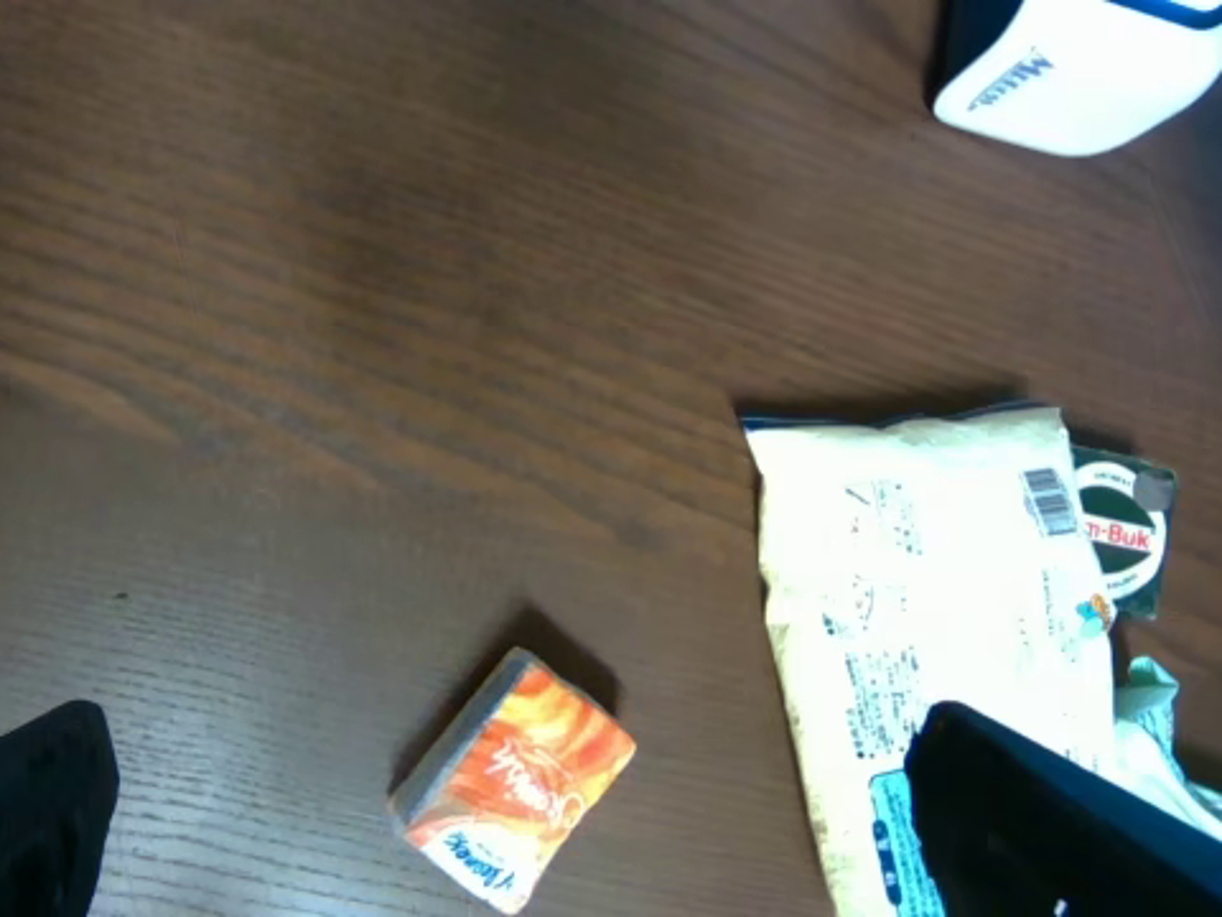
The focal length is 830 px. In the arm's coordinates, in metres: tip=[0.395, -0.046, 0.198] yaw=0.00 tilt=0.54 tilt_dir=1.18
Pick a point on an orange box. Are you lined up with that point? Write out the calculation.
Orange box: pixel (525, 762)
Going straight down, the gripper lands at: (373, 574)
Gap right in the picture ≈ 0.049 m
Gap up in the picture ≈ -0.060 m
Picture right, in the arm's axes = (cos(yaw), sin(yaw)) = (cos(0.00), sin(0.00)) = (1.000, 0.000)
Picture up, in the arm's axes = (-sin(yaw), cos(yaw)) = (0.000, 1.000)
Move = gap right * picture right + gap up * picture up = 0.049 * (1.000, 0.000) + (-0.060) * (0.000, 1.000) = (0.049, -0.060) m
Goal = tip + move = (0.395, -0.046) + (0.049, -0.060) = (0.444, -0.106) m
Distance to move = sqrt(0.049^2 + (-0.060)^2) = 0.077 m
Lined up (within 0.02 m)? 0.077 >= 0.02, so no
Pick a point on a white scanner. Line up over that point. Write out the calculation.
White scanner: pixel (1073, 72)
Going straight down, the gripper lands at: (373, 574)
Gap right in the picture ≈ 0.246 m
Gap up in the picture ≈ 0.186 m
Picture right, in the arm's axes = (cos(yaw), sin(yaw)) = (cos(0.00), sin(0.00)) = (1.000, 0.000)
Picture up, in the arm's axes = (-sin(yaw), cos(yaw)) = (0.000, 1.000)
Move = gap right * picture right + gap up * picture up = 0.246 * (1.000, 0.000) + 0.186 * (0.000, 1.000) = (0.246, 0.186) m
Goal = tip + move = (0.395, -0.046) + (0.246, 0.186) = (0.641, 0.140) m
Distance to move = sqrt(0.246^2 + 0.186^2) = 0.308 m
Lined up to begin with (within 0.02 m)? 0.308 >= 0.02, so no
